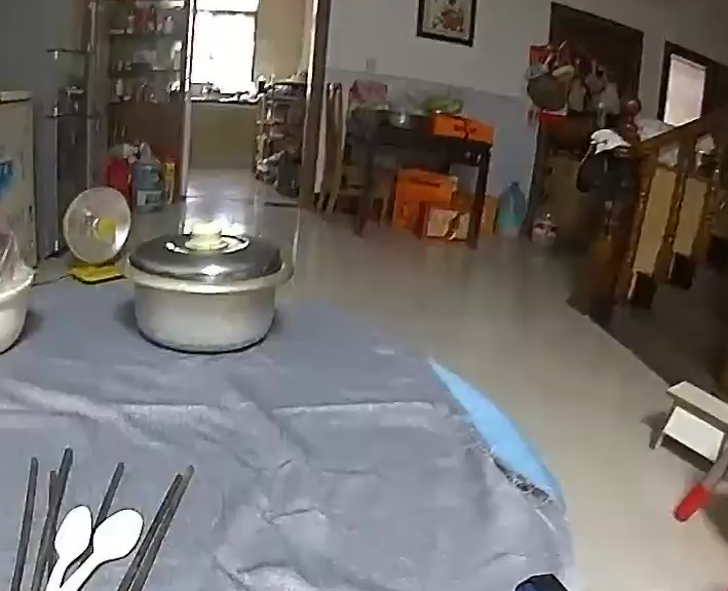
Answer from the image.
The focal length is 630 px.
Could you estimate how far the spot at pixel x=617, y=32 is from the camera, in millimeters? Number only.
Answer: 4940
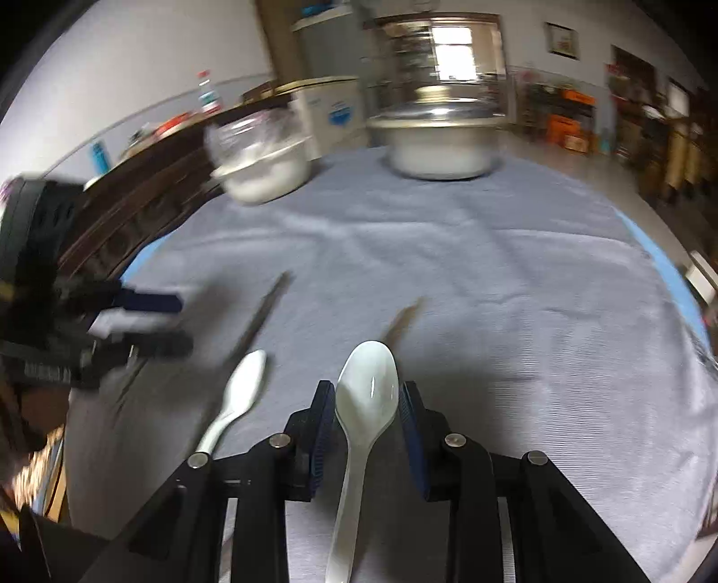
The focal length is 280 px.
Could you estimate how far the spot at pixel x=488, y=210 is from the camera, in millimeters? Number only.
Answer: 280
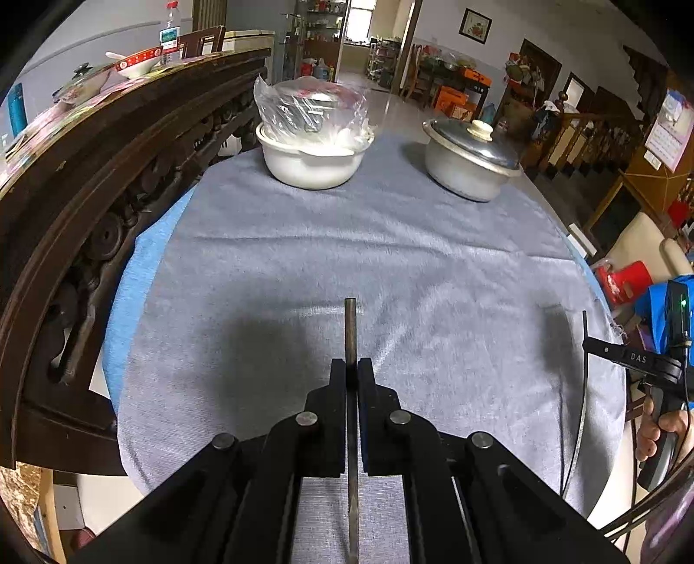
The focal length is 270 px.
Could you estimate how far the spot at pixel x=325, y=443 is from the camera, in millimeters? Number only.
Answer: 74
